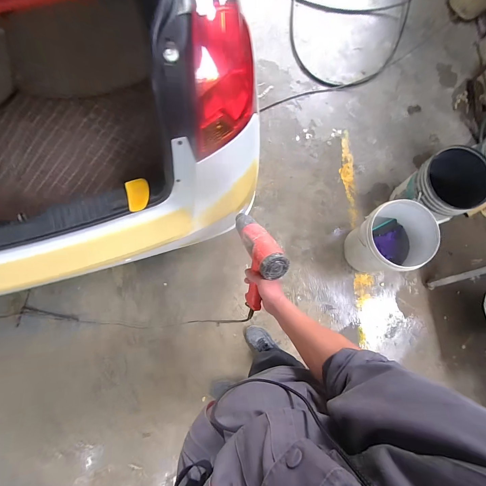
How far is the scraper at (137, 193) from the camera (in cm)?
72.9
